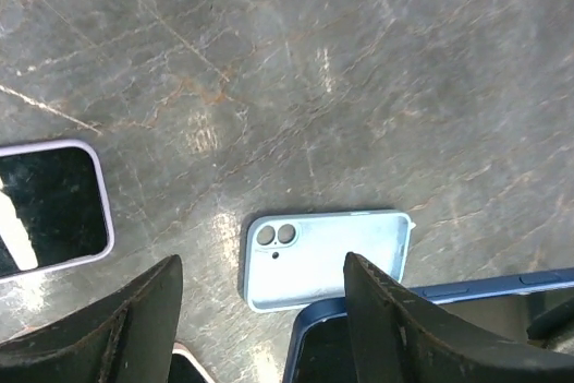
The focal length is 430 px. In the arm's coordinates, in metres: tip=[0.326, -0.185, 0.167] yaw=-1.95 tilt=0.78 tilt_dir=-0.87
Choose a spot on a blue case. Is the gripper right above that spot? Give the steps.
Blue case: pixel (558, 279)
Spot straight below the gripper: (167, 194)
Offset right in the image ≈ 0.106 m
Offset up in the image ≈ -0.010 m
Image right, in the arm's axes = (cos(yaw), sin(yaw)) = (cos(-1.95), sin(-1.95)) = (-0.370, -0.929)
Image up, in the arm's axes = (-sin(yaw), cos(yaw)) = (0.929, -0.370)
Move = offset right * image right + offset up * image up = 0.106 * (-0.370, -0.929) + (-0.010) * (0.929, -0.370) = (-0.049, -0.095) m
New position = tip + move = (0.326, -0.185) + (-0.049, -0.095) = (0.277, -0.280) m
Distance to move = sqrt((-0.049)^2 + (-0.095)^2) = 0.107 m
Lined up (within 0.02 m)? 0.107 >= 0.02, so no
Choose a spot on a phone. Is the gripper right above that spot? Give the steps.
Phone: pixel (1, 214)
Spot straight below the gripper: (167, 194)
Offset right in the image ≈ -0.096 m
Offset up in the image ≈ -0.002 m
Image right, in the arm's axes = (cos(yaw), sin(yaw)) = (cos(-1.95), sin(-1.95)) = (-0.370, -0.929)
Image up, in the arm's axes = (-sin(yaw), cos(yaw)) = (0.929, -0.370)
Move = offset right * image right + offset up * image up = -0.096 * (-0.370, -0.929) + (-0.002) * (0.929, -0.370) = (0.034, 0.090) m
New position = tip + move = (0.326, -0.185) + (0.034, 0.090) = (0.360, -0.095) m
Distance to move = sqrt(0.034^2 + 0.090^2) = 0.096 m
Lined up (within 0.02 m)? 0.096 >= 0.02, so no
